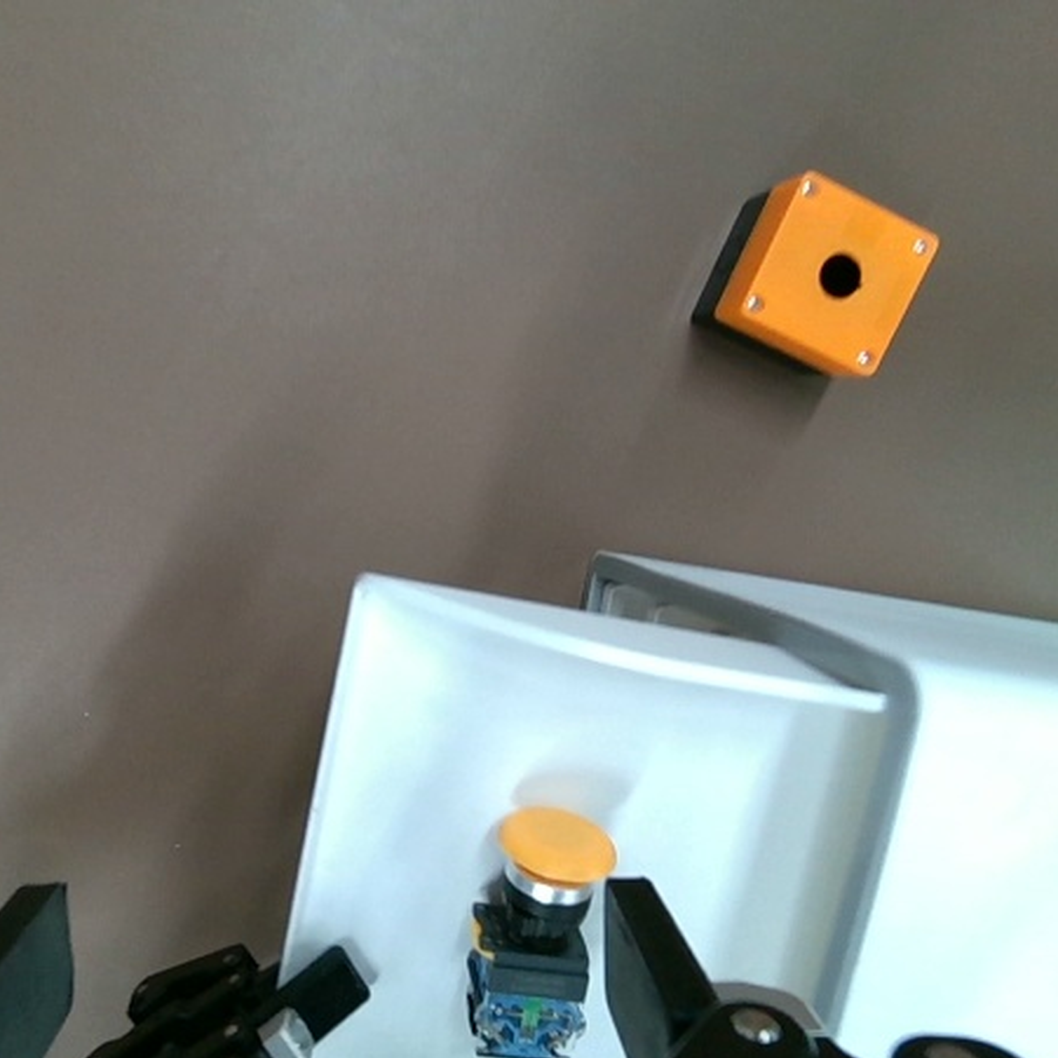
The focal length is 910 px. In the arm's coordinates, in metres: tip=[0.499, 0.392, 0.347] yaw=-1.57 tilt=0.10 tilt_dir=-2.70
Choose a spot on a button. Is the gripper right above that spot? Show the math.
Button: at (538, 927)
Where the gripper would land: (341, 679)
Error right in the image ≈ 0.059 m
Error up in the image ≈ -0.077 m
Image right, in the arm's axes = (cos(yaw), sin(yaw)) = (cos(-1.57), sin(-1.57)) = (0.001, -1.000)
Image up, in the arm's axes = (-sin(yaw), cos(yaw)) = (1.000, 0.001)
Move = error right × image right + error up × image up = 0.059 × (0.001, -1.000) + (-0.077) × (1.000, 0.001) = (-0.077, -0.059) m
New position = tip + move = (0.499, 0.392) + (-0.077, -0.059) = (0.422, 0.333) m
Length of the move = √((-0.077)² + (-0.059)²) = 0.097 m
Lined up (within 0.02 m)? 0.097 ≥ 0.02, so no
